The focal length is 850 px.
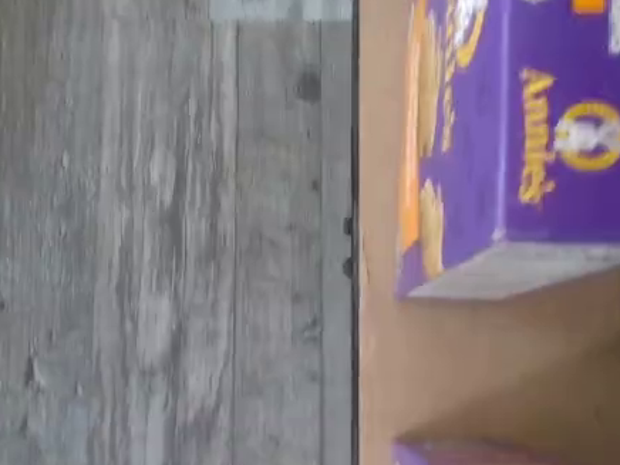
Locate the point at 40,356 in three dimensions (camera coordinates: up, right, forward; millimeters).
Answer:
(-66, -143, 456)

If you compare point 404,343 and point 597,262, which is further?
point 404,343

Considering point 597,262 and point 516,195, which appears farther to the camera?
point 597,262

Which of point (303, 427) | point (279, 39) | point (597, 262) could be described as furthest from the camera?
point (279, 39)

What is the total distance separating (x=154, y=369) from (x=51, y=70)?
0.175m

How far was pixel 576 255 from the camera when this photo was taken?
0.722 ft

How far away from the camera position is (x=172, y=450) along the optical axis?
1.479 ft

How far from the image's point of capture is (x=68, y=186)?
1.540 ft

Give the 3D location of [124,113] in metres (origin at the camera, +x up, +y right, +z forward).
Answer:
(0.066, -0.103, 0.476)

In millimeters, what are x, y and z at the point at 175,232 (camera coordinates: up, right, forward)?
(0, -74, 467)

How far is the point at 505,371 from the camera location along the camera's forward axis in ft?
1.284

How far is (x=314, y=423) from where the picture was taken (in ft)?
1.493

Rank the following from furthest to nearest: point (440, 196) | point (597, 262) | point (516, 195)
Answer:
point (440, 196) → point (597, 262) → point (516, 195)

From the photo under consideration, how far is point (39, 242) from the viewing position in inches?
18.30

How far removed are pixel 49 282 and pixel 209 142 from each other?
0.377 ft

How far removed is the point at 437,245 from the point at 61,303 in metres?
0.256

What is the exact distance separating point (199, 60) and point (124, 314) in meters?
0.148

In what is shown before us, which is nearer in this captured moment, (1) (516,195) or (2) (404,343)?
(1) (516,195)

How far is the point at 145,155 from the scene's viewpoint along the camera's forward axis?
0.473 metres

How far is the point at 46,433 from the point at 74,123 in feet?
0.549

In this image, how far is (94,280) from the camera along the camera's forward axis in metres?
0.462

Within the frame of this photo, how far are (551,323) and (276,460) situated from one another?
161 millimetres

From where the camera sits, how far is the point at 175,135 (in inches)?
18.70
